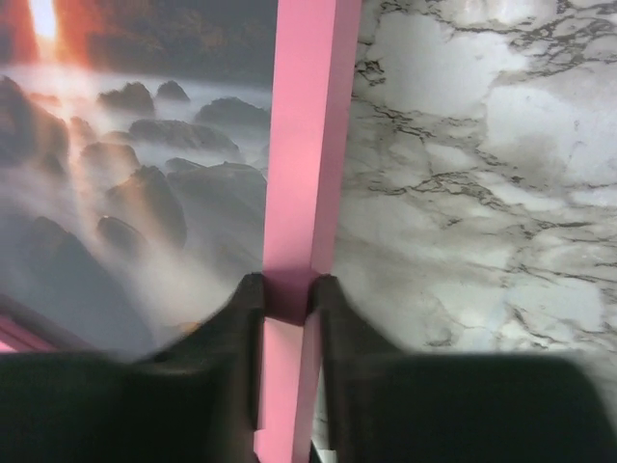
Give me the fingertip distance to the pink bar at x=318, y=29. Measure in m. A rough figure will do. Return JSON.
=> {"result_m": 0.09}
